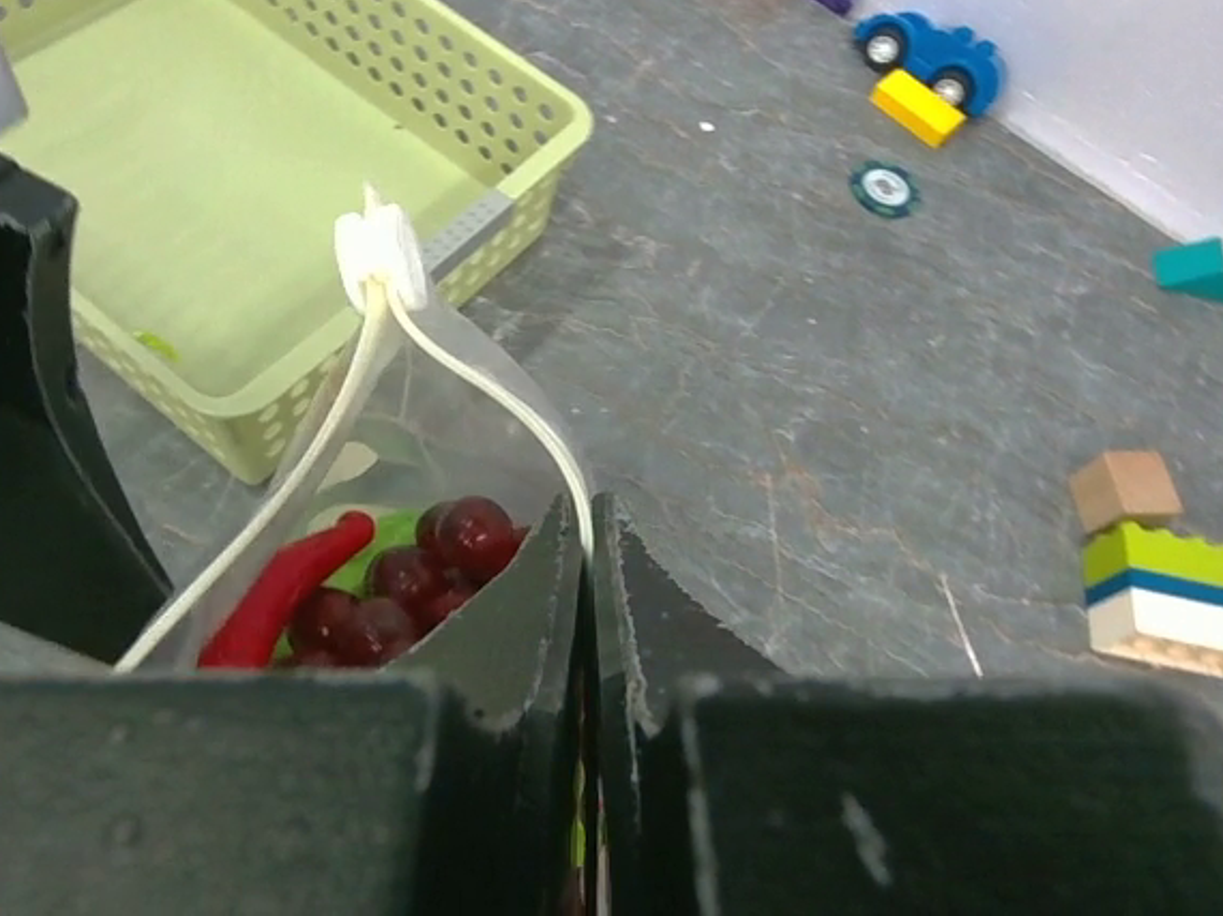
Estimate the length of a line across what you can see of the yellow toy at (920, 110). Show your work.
Real size ≈ 5.1 cm
Opposite edges: (879, 81), (948, 131)
Apparent size = √((948 − 879)² + (131 − 81)²) = 85 px
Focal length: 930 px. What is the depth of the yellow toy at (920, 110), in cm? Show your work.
Distance = focal length × real size / apparent size = 930 × 5.1 / 85 = 55.8 cm
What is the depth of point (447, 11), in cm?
41.4
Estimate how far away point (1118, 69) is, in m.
0.536
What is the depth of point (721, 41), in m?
0.563
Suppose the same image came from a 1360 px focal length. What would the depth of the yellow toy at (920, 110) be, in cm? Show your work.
Distance = focal length × real size / apparent size = 1360 × 5.1 / 85 = 81.6 cm
